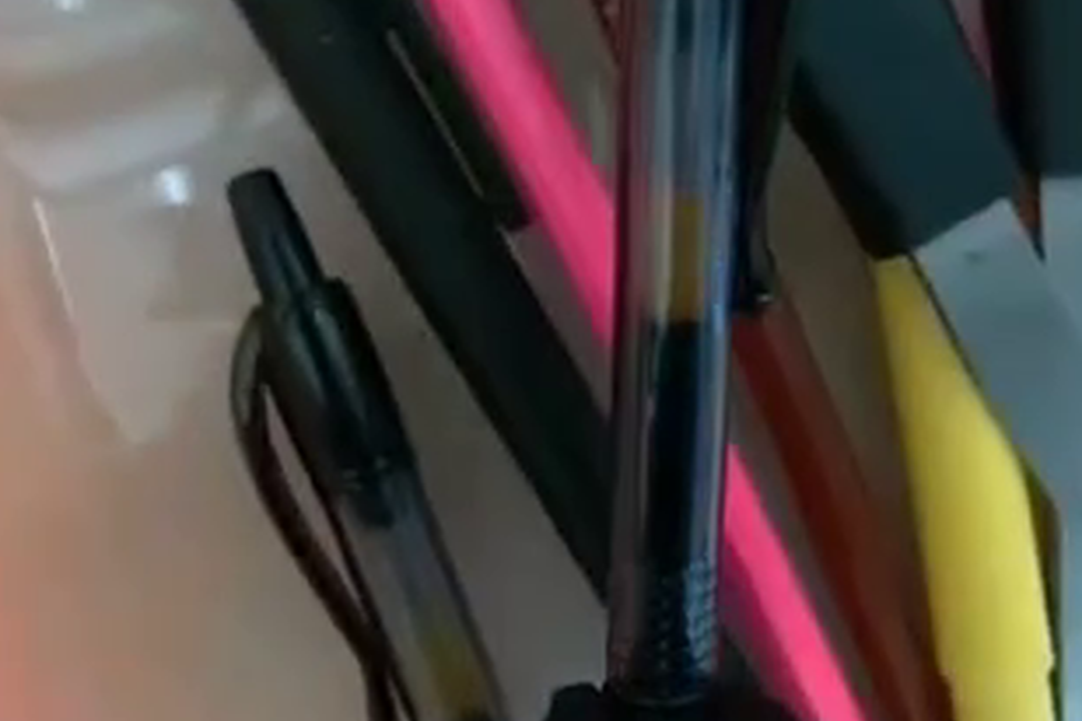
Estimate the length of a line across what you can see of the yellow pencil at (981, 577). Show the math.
True size ~ 1.2 cm
Endpoints: (924, 587), (1045, 566)
Size in pixels = sqrt((1045 - 924)**2 + (587 - 566)**2) = 123 px
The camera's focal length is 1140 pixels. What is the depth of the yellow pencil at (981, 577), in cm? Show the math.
Distance = focal length * true size / size in pixels = 1140 * 1.2 / 123 = 11.1 cm
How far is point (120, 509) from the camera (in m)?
0.106
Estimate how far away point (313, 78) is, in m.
0.095
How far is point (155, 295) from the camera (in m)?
0.103
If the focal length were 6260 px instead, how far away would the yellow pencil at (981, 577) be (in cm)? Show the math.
Distance = focal length * true size / size in pixels = 6260 * 1.2 / 123 = 61.1 cm
